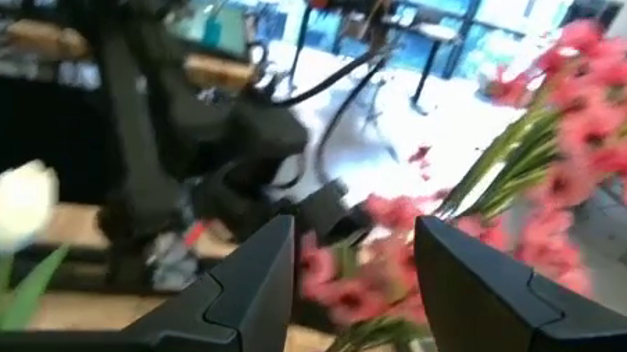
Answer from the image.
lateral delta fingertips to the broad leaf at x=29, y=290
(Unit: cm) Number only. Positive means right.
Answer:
-18.6
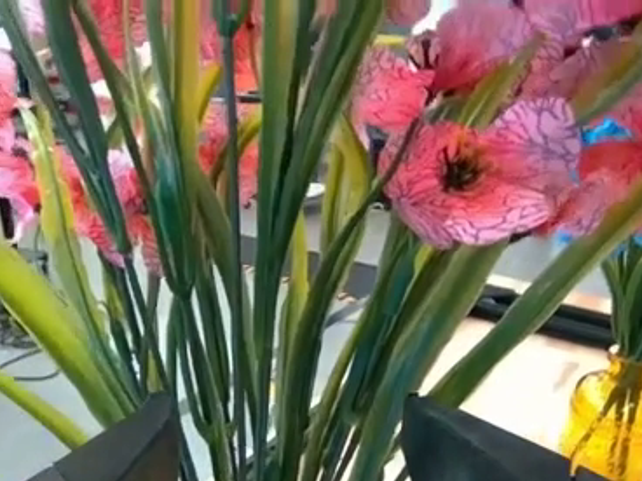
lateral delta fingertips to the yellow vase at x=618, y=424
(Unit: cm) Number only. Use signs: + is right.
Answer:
+26.1
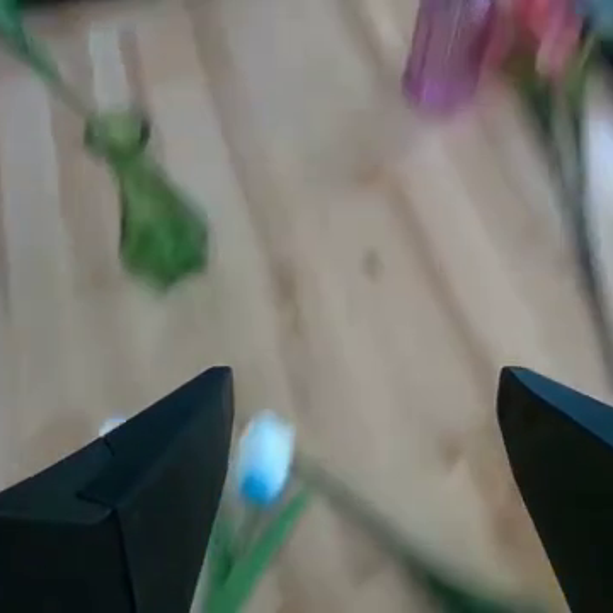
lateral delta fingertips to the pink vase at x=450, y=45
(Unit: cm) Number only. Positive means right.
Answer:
+8.6
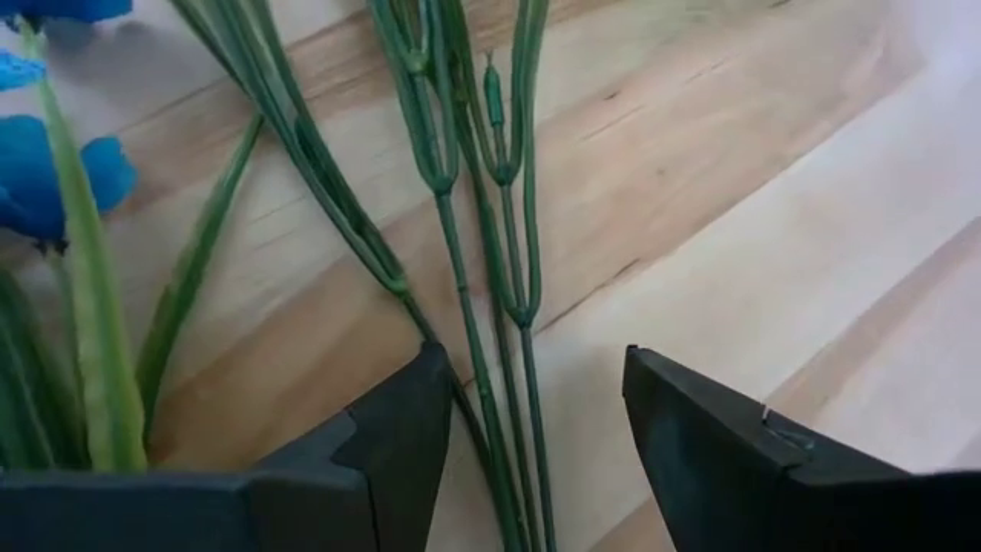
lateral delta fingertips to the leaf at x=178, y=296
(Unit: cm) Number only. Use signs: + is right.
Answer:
-7.4
